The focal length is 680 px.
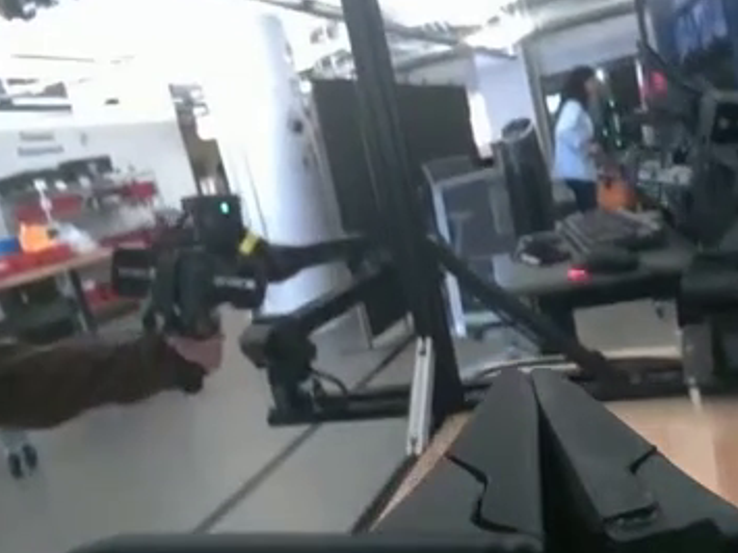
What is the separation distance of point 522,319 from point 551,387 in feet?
2.548

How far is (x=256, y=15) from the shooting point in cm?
451.5

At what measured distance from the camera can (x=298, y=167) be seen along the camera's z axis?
15.482 ft

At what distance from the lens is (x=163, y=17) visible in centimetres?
456.2

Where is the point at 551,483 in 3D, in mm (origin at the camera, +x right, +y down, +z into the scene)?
(22, 25, 80)

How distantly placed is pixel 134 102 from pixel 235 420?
97.91 inches

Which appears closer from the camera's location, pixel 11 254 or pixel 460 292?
pixel 460 292

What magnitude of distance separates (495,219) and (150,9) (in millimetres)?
3004

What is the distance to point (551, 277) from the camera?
3.911 feet

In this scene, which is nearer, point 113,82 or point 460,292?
point 460,292

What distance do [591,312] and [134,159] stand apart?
4324mm

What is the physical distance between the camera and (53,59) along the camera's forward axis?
4.671m

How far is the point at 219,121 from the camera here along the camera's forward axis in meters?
4.576

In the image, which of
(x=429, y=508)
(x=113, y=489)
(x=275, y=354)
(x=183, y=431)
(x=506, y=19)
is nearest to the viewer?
(x=429, y=508)

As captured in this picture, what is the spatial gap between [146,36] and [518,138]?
11.092 feet

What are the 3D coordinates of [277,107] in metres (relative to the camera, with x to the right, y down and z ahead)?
(-0.595, -1.136, 4.632)

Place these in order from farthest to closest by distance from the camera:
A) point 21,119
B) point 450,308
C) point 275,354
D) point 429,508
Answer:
point 21,119 > point 275,354 > point 450,308 > point 429,508

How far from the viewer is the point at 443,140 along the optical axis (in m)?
4.075

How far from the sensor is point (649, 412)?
73.6 cm

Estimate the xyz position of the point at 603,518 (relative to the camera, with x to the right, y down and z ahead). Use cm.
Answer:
(2.2, 2.3, 6.2)

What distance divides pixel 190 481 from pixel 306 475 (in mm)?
542

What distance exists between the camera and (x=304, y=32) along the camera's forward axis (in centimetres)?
469.9

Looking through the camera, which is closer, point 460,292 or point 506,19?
point 460,292
